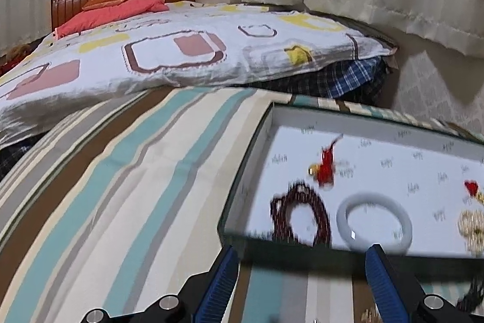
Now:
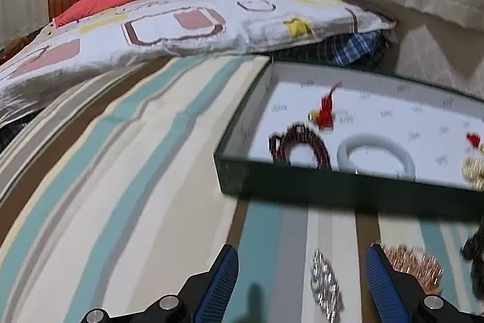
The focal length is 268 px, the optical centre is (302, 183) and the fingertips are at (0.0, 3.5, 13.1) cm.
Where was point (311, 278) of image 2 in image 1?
out of view
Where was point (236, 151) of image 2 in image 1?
[237, 214]
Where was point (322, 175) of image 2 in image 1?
[322, 251]
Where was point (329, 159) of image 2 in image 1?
[328, 223]
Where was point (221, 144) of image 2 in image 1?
[224, 213]
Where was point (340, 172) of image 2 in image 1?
[339, 245]
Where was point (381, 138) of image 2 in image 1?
[380, 197]
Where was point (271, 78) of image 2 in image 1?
[271, 123]
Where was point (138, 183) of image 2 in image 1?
[141, 242]
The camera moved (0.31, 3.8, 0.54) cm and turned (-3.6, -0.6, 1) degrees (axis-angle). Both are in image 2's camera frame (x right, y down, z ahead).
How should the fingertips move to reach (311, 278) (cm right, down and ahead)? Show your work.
Same point in image 1: out of view, so can't triangulate
Depth: about 14.7 cm
Right of the camera: about 0.5 cm
Down from the camera: about 5.4 cm
Offset = (right, down, depth) - fingertips = (0.5, 5.4, 14.7) - (0.0, 3.5, 13.1) = (0.5, 1.9, 1.6) cm
Between the fingers? no
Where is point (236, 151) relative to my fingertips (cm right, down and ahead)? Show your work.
Same point in image 1: (237, 214)
Lens distortion: small
Corrected for the turn = (237, 214) rotated by (3.6, 0.6, -1) degrees = (241, 198)
Parallax in y = 198 - 151 = 47 px
Pixels from centre = 198 - 183 = 15 px
Depth = (focal length * move down - pixels from centre * move ahead) / parallax = (268 * 3.8 - 15 * 0.54) / 47 = (1018.4 - 8.1) / 47 = 1010.3 / 47 = 21.5 cm
Right of the camera: about -5.5 cm
Down from the camera: about -2.7 cm
Offset = (right, down, depth) - fingertips = (-5.5, -2.7, 21.5) - (0.0, 3.5, 13.1) = (-5.5, -6.2, 8.4) cm
Between the fingers? no
